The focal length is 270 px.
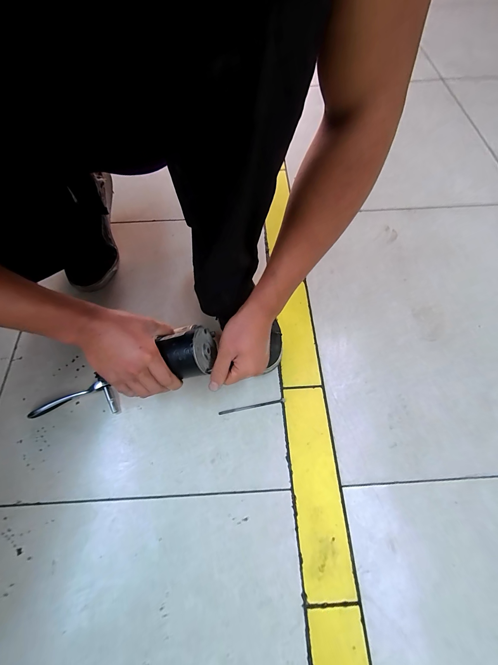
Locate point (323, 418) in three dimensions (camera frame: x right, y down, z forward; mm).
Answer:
(133, 153, 477)

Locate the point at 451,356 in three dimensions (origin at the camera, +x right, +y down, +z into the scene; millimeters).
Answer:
(400, 48, 526)

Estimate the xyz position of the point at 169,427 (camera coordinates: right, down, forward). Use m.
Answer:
(-0.140, 0.166, 0.468)

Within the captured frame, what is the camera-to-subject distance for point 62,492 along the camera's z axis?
1.407ft

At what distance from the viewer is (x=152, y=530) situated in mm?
404

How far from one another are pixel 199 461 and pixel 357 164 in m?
0.465

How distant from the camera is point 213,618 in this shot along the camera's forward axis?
36.0cm

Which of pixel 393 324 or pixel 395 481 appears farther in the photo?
pixel 393 324

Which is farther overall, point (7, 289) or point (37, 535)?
point (37, 535)

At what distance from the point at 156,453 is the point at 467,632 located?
49.7cm

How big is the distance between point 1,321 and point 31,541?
34.6cm

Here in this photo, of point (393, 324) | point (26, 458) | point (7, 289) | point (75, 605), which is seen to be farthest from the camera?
point (393, 324)

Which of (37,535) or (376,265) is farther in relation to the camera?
(376,265)

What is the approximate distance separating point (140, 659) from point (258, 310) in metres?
0.479

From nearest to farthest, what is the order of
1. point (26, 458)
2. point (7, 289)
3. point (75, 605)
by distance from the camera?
point (7, 289)
point (75, 605)
point (26, 458)

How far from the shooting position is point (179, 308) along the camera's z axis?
58.1 cm

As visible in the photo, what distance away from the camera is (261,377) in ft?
1.653

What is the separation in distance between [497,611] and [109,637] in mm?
527

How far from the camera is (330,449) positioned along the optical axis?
45.4 centimetres

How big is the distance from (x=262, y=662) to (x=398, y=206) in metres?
0.912

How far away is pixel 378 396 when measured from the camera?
491mm

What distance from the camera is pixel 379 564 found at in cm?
38.2

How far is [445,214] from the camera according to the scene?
0.669 metres
